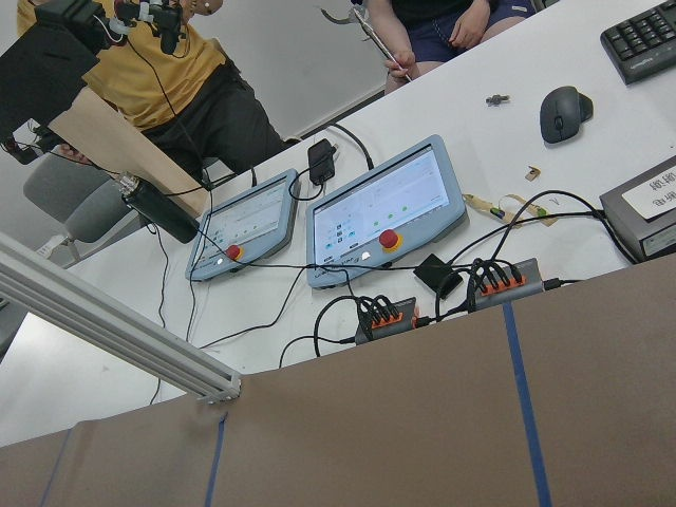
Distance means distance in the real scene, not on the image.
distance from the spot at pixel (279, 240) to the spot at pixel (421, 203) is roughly 31.6 centimeters
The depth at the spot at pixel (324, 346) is 77.3 centimeters.
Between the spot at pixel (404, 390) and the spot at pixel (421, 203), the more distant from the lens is the spot at pixel (421, 203).
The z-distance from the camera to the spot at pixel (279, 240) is 97.1 centimeters.
